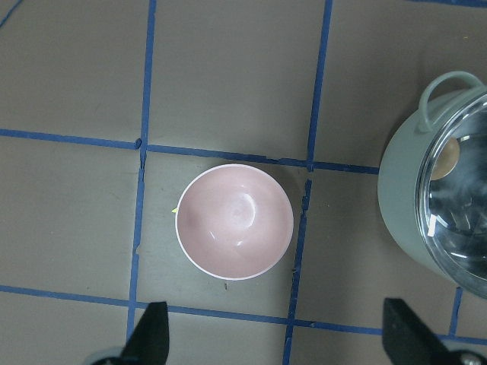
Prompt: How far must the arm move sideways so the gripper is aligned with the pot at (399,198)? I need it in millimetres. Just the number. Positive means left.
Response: -169

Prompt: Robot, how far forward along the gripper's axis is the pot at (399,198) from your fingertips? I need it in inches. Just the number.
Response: 10.2

